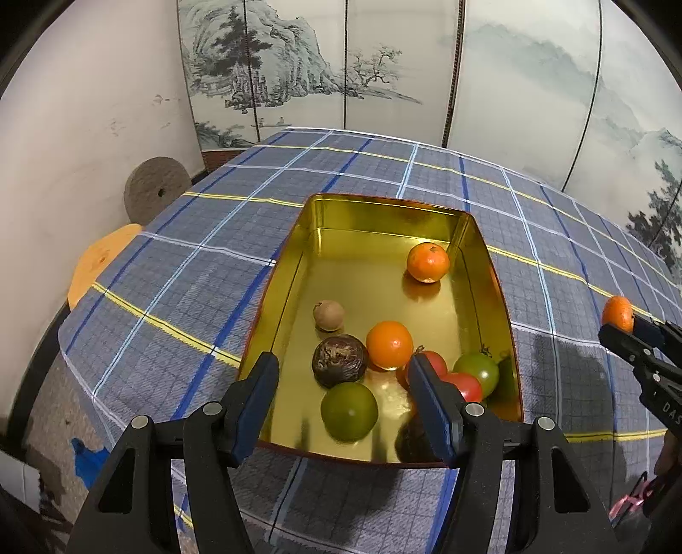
Which one's further back, the green fruit @ (349, 411) or the dark wrinkled fruit @ (339, 359)? Tell me briefly. The dark wrinkled fruit, it's more distant.
When you look at this picture and think about how far things are from the camera, which would you say is nearer, the grey disc @ (156, 190) or the painted folding screen @ (426, 85)? Tell me briefly. The painted folding screen, I think.
the depth at the tin @ (384, 201)? (in centimeters) Tell me briefly. 26.0 cm.
what is distance of the mandarin @ (427, 261) to the camera
(in centimeters) Tell me briefly. 22.9 cm from the camera.
how far is it the small brown fruit @ (328, 315) to the grey disc @ (156, 190)
(in centimeters) Tell me briefly. Close to 152.7 cm.
